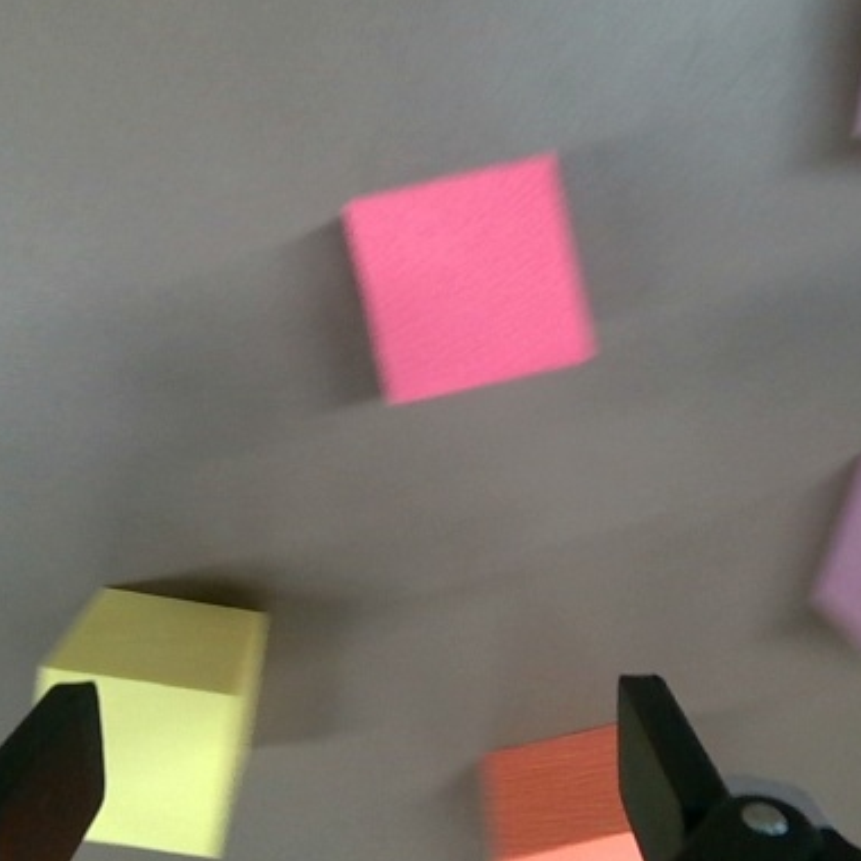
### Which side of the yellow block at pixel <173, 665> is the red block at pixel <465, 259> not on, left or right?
Left

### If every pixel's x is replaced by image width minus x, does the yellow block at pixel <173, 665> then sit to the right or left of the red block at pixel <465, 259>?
Right

